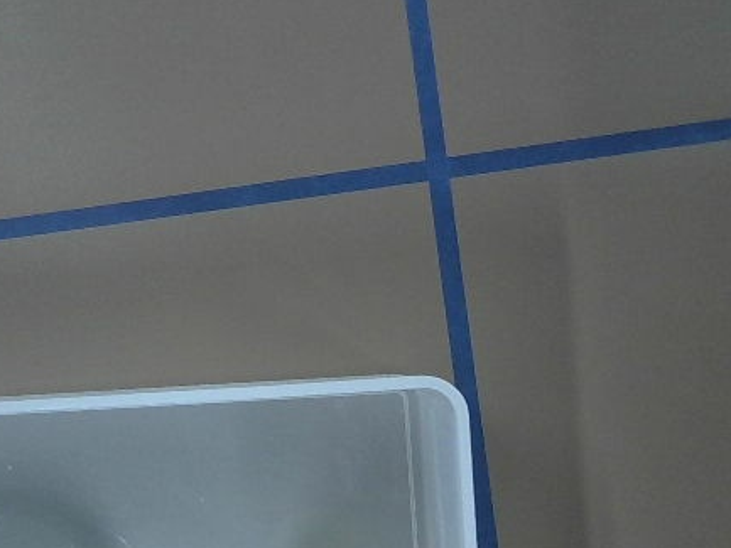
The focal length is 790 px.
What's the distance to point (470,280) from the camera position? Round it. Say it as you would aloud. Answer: fifteen inches
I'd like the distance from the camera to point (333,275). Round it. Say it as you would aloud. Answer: fifteen inches
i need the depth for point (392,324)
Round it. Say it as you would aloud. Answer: fifteen inches
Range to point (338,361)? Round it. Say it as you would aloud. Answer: fifteen inches
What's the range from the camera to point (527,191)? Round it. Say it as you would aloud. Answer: fifteen inches
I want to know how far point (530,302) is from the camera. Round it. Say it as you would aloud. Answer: fifteen inches
